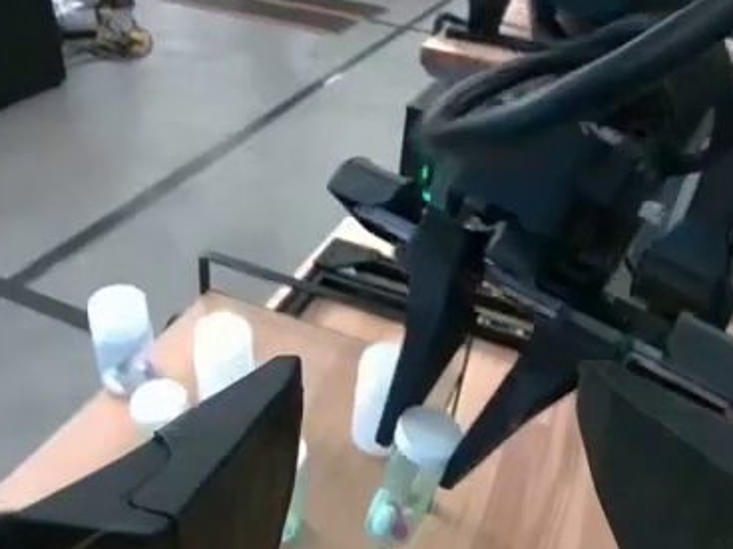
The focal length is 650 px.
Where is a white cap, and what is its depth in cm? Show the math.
Location: (427, 432)
Edge pixels: (401, 419), (450, 450)
Apparent size = sqrt((450 - 401)**2 + (450 - 419)**2) = 58 px
Physical size ~ 2.1 cm
Depth = focal length * physical size / apparent size = 650 * 2.1 / 58 = 23.5 cm
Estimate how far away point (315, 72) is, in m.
3.830
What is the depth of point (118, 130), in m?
3.007
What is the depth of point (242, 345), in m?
0.361
